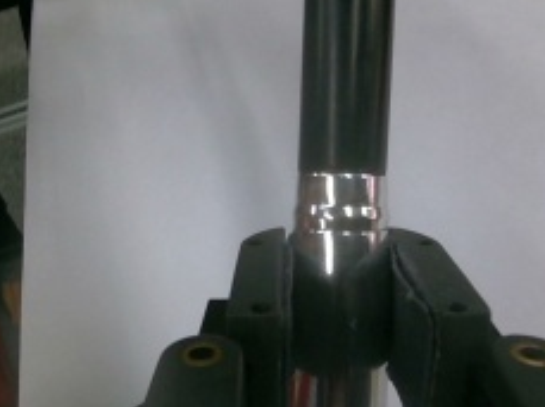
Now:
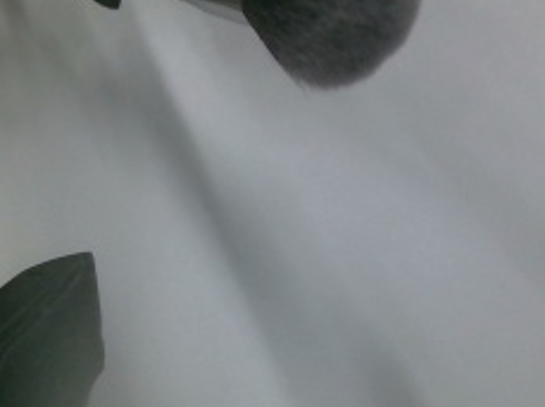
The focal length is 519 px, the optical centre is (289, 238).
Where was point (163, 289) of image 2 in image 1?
hidden
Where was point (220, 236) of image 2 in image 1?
hidden
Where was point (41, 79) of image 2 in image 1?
[98, 116]
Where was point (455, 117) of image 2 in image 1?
[534, 204]
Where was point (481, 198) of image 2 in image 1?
out of view
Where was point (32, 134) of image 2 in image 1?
[86, 177]
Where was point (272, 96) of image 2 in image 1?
hidden
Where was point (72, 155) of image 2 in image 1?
[126, 206]
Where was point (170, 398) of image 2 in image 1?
out of view
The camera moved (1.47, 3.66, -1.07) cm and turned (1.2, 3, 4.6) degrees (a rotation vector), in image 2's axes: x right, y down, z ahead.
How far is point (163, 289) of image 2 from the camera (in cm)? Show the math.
Match in image 1: hidden, so can't triangulate
Depth by eye ≈ 20.5 cm
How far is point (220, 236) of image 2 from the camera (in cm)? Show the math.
Match in image 1: hidden, so can't triangulate
Depth by eye ≈ 21.4 cm
